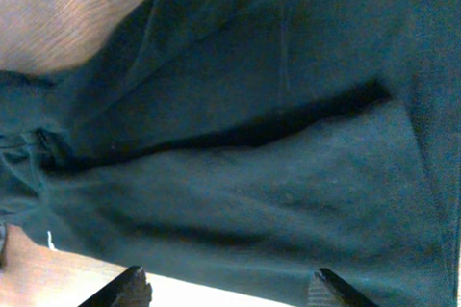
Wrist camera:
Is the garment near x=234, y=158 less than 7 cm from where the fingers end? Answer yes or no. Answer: No
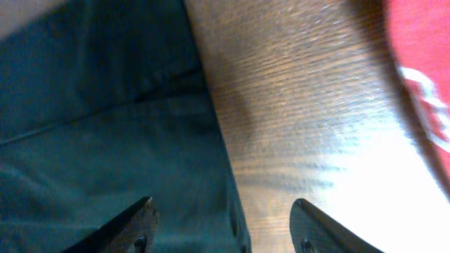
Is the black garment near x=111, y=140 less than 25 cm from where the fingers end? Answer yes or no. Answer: Yes
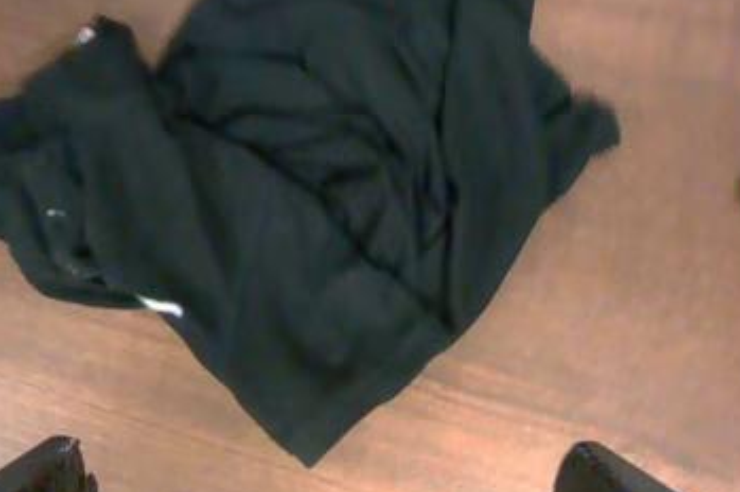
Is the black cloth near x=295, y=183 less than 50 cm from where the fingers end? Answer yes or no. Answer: Yes
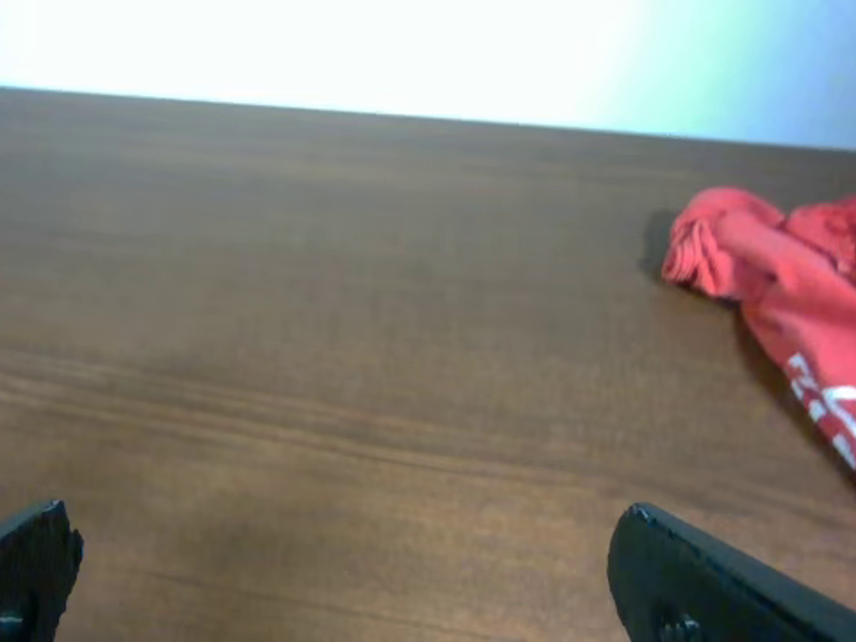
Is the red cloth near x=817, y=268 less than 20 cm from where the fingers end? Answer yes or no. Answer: No
